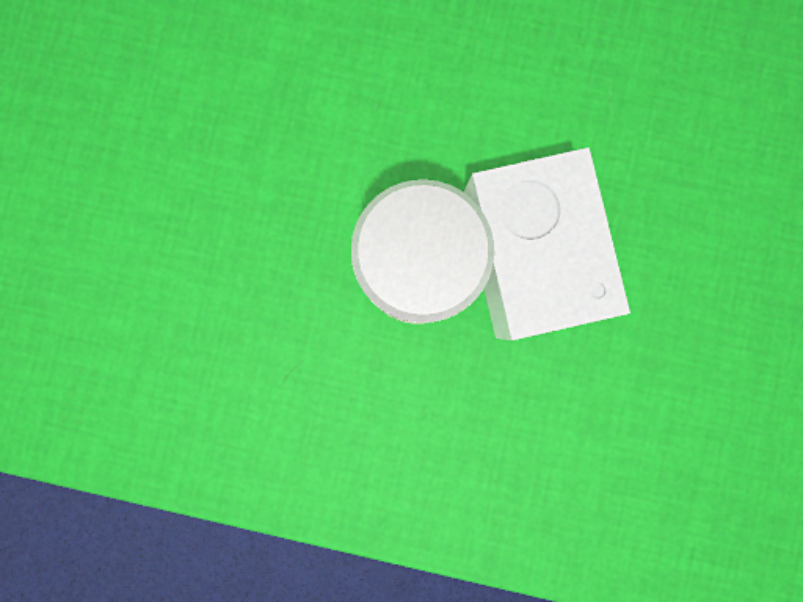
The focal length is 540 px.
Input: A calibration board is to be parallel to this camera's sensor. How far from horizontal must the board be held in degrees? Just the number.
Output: 3
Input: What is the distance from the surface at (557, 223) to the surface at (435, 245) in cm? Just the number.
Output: 9.7
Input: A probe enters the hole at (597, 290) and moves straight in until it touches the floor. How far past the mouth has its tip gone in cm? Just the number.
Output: 0.3
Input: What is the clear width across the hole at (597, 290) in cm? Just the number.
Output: 1.0
